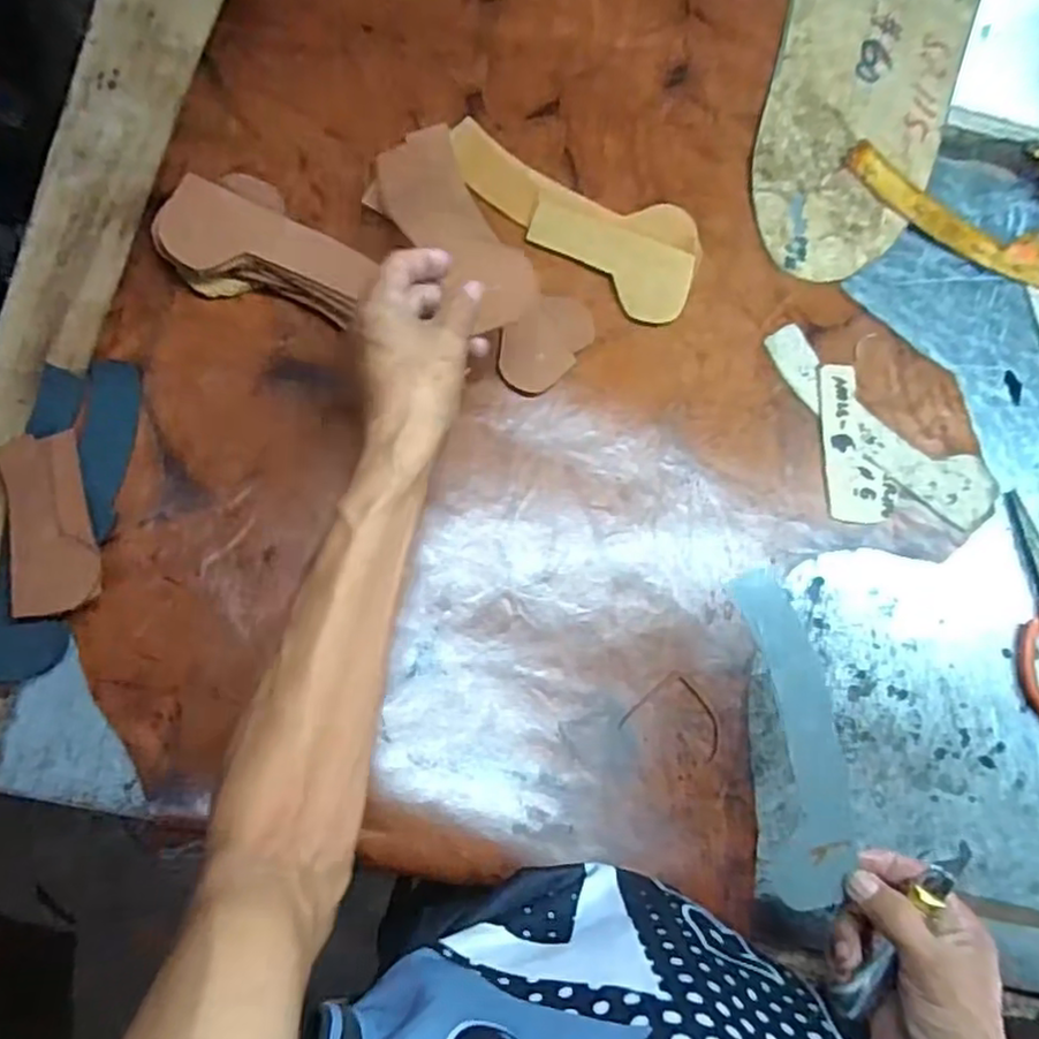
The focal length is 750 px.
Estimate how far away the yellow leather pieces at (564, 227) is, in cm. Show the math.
Edge pixels: (450, 143), (702, 251)
Physical size ≈ 20.7 cm
Apparent size = √((702 - 450)² + (251 - 143)²) = 274 px
Depth = focal length × physical size / apparent size = 750 × 20.7 / 274 = 56.7 cm
